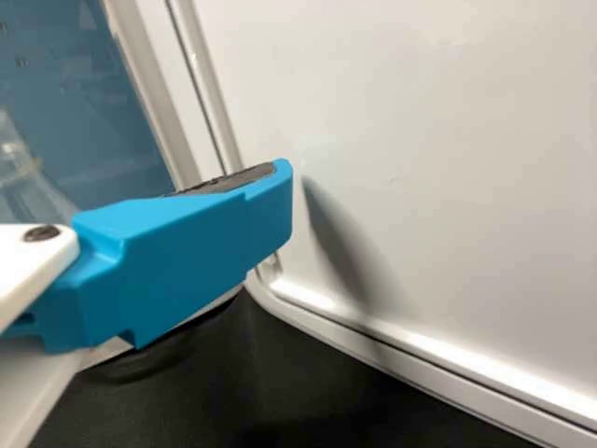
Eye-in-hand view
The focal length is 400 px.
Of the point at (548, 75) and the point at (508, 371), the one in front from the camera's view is the point at (548, 75).
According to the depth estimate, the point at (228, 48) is 0.178 m from the camera.
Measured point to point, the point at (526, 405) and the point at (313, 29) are 0.160 m apart.
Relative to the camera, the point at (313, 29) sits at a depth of 0.143 m.
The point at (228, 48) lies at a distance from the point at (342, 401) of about 0.177 m.
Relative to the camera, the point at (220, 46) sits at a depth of 0.180 m.
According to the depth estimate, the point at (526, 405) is 0.156 m from the camera.
